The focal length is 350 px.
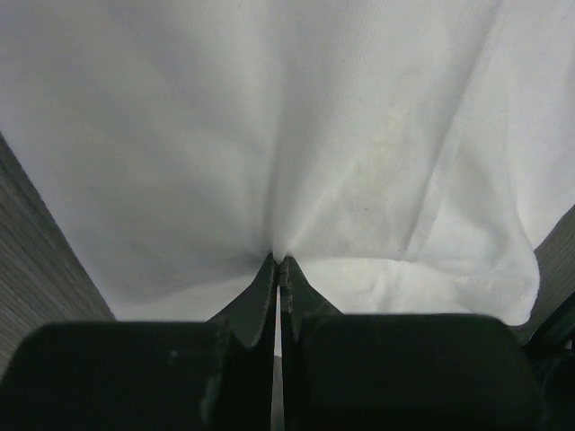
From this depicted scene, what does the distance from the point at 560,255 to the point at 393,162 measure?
0.520 ft

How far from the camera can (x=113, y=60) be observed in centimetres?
8.6

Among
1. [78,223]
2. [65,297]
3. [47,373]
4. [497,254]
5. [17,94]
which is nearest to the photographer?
[47,373]

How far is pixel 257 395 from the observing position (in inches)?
2.36

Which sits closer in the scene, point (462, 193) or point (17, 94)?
point (17, 94)

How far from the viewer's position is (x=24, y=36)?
78 mm

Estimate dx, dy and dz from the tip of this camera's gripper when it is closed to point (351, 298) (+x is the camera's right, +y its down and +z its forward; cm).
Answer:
(3.3, 1.9, 1.4)

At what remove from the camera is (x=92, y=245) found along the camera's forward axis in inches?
4.76

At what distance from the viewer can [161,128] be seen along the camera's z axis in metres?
0.100

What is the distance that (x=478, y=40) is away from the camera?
103mm

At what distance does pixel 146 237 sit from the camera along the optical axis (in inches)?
4.86

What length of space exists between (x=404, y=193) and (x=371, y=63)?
0.172 ft

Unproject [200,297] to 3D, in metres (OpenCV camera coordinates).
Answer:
(-0.037, 0.034, 0.150)

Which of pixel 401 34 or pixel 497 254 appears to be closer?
pixel 401 34

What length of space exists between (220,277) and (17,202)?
0.073 meters

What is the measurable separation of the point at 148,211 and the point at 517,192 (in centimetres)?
14.7

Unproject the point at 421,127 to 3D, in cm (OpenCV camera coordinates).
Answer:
(4.5, -3.1, 12.0)

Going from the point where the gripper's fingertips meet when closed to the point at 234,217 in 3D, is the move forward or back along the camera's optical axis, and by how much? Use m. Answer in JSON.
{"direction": "back", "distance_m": 0.025}

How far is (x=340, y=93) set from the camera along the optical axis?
0.104 meters

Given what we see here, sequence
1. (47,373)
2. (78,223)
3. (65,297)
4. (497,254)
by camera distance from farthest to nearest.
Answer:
1. (497,254)
2. (65,297)
3. (78,223)
4. (47,373)

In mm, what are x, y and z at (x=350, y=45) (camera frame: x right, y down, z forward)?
(17, -47, 95)

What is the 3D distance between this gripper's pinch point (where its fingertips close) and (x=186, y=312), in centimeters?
4.7

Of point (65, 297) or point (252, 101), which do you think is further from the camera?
point (65, 297)

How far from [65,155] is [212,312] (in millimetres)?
88

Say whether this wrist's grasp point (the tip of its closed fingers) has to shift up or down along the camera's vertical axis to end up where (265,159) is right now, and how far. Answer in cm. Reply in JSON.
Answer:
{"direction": "up", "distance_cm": 3.7}

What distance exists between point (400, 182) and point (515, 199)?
59 millimetres

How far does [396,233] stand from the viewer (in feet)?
0.474
